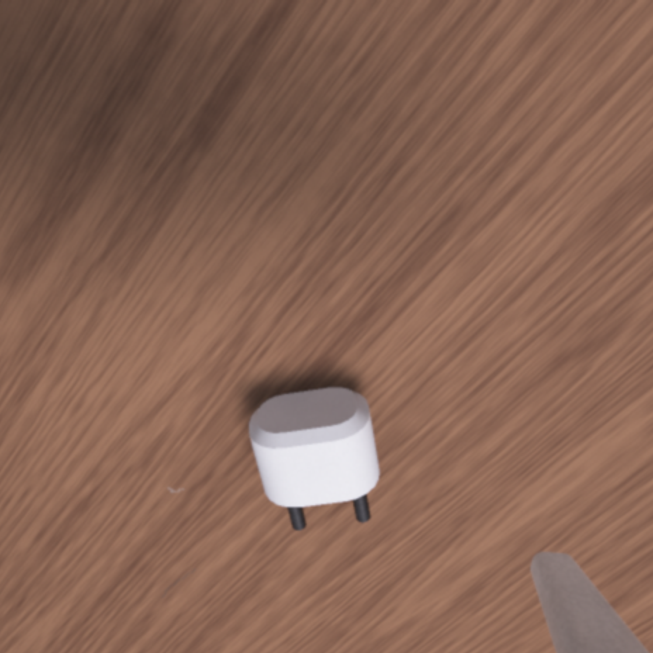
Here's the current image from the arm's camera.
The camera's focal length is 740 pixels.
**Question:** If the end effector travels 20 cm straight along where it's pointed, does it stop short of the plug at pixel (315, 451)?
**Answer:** No

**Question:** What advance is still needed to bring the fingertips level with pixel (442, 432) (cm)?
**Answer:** 9 cm

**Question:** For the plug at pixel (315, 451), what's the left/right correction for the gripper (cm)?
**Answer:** Right by 1 cm

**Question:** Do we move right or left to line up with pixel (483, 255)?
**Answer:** Right

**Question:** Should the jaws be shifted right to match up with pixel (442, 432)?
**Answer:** Yes

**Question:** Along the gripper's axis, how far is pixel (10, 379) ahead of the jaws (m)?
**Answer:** 0.09 m

